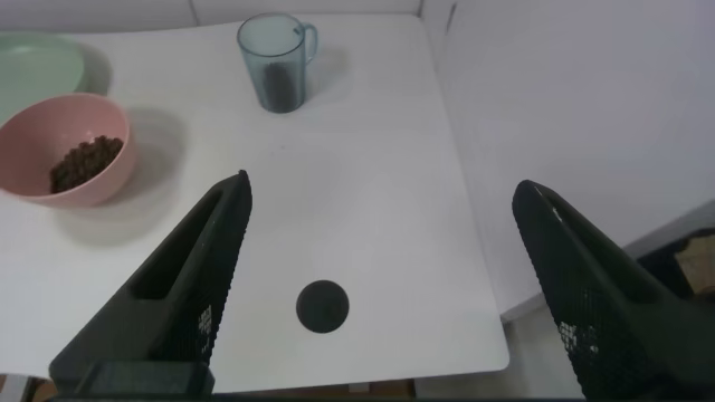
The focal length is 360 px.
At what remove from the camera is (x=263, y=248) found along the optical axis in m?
0.440

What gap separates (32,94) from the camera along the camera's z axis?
1.698ft

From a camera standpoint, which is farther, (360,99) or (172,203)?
(360,99)

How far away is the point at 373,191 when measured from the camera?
48.7 centimetres

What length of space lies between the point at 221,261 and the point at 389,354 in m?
0.338

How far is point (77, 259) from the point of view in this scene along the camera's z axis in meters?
0.417

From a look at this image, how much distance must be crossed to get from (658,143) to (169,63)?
0.629 m

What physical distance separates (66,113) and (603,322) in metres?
0.574

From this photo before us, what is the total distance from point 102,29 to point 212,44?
0.724 ft

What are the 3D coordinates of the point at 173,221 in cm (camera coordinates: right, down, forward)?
(-22.5, 2.1, 44.8)

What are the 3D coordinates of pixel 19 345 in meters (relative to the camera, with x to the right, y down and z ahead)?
(-0.346, 0.145, 0.371)

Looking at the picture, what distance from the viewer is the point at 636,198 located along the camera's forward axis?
0.761ft

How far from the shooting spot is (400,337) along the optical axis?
402 mm

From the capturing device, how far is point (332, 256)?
1.447 feet

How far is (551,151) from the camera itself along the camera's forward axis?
316 mm

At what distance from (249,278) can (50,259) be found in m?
0.230

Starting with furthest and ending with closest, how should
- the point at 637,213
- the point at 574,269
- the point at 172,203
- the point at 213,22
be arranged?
1. the point at 213,22
2. the point at 172,203
3. the point at 637,213
4. the point at 574,269

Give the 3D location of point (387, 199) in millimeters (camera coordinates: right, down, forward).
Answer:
(43, -8, 483)

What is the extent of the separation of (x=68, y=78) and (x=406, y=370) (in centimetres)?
61.8

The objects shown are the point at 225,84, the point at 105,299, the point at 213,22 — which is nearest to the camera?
the point at 105,299

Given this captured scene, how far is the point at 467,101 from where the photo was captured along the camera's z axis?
0.482 m

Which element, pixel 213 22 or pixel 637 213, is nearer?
pixel 637 213

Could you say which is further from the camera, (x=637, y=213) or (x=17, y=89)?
(x=17, y=89)
